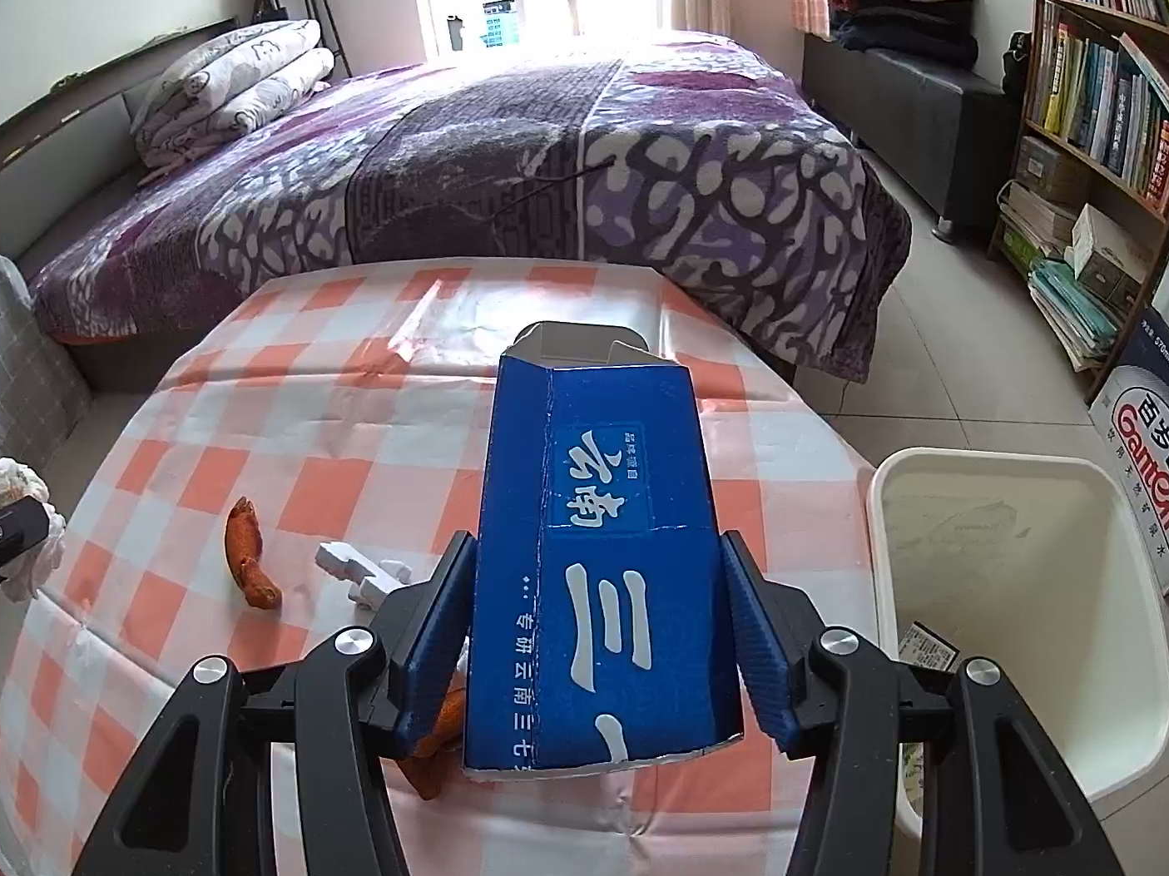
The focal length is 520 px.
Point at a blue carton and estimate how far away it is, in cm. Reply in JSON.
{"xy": [601, 641], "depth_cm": 9.4}
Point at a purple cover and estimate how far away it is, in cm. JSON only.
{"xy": [671, 153], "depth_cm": 41.9}
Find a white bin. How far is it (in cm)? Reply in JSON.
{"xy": [1022, 558], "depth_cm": 29.6}
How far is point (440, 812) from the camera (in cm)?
15.7
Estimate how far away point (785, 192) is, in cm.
40.3
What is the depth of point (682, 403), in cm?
13.1
